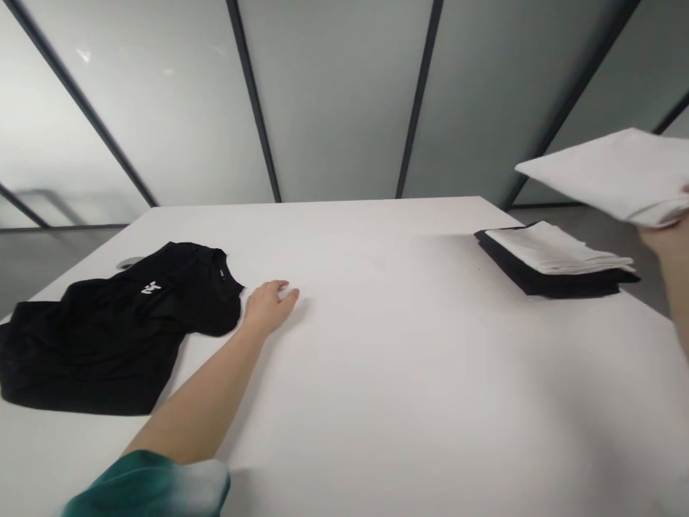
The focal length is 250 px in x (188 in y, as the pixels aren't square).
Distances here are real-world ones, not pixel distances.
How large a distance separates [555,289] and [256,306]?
0.567m

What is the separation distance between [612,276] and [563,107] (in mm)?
2033

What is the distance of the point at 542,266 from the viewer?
51.0 centimetres

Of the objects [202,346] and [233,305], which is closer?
[202,346]

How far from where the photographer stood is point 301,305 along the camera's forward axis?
48.0cm

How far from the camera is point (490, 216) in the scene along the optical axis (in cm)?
83.2

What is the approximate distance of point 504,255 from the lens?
600 millimetres

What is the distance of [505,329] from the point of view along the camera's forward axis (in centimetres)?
43.5

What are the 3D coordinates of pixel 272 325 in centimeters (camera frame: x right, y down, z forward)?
(-12.0, 14.7, 41.6)

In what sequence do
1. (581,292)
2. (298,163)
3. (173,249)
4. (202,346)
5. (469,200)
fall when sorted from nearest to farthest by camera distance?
(202,346)
(581,292)
(173,249)
(469,200)
(298,163)

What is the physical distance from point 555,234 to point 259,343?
0.698m

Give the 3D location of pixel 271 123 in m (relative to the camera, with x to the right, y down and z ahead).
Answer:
(-0.477, -1.165, 1.650)

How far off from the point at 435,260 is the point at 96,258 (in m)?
0.843

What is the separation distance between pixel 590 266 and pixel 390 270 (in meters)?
0.365

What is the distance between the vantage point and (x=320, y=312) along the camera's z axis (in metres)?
0.466

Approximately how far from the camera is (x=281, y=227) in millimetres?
764

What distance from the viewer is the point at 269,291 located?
0.445 m

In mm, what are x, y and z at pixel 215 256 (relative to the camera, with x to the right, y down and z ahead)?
(-321, -7, 620)

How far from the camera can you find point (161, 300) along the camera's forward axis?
48.2 centimetres

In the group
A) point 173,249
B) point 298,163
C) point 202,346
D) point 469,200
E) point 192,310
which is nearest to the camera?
point 202,346

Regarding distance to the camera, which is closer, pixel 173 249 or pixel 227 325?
pixel 227 325

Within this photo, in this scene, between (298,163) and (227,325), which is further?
(298,163)

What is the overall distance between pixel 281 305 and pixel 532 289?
489mm
